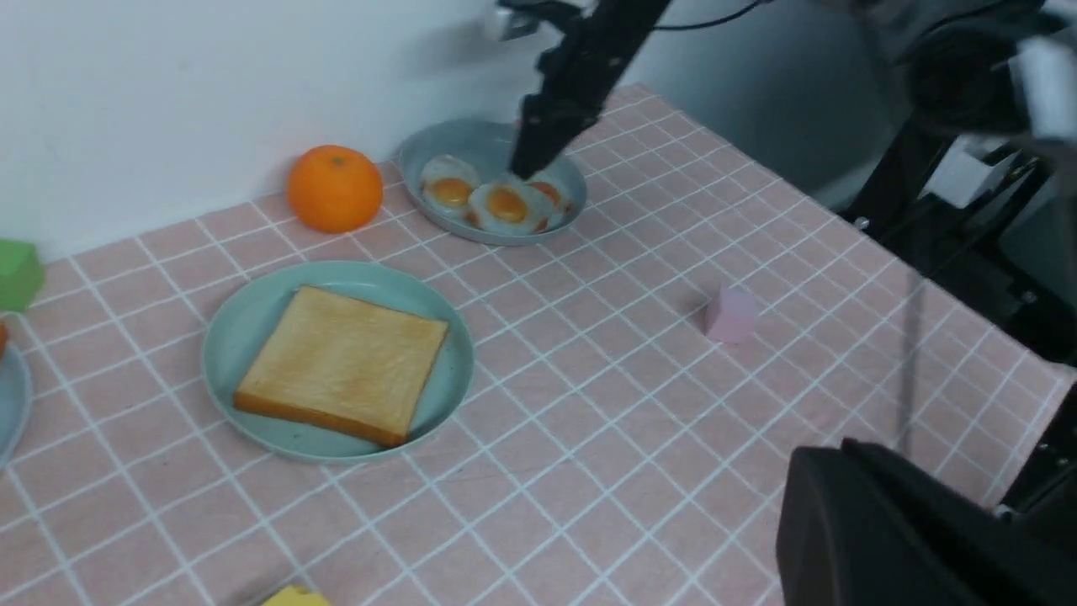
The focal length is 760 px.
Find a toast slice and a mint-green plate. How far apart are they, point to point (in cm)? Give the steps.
Toast slice: at (342, 367), depth ≈ 53.7 cm
Mint-green plate: at (245, 322), depth ≈ 58.9 cm
Gap in the image plane ≈ 9.3 cm
Depth gap = 58.9 − 53.7 = 5.2 cm
Straight-line distance = √(gap in the image plane² + depth gap²) = √(9.3² + 5.2²) = 10.7 cm
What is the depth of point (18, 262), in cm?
52.9
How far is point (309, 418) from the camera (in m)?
0.523
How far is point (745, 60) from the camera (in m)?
1.168
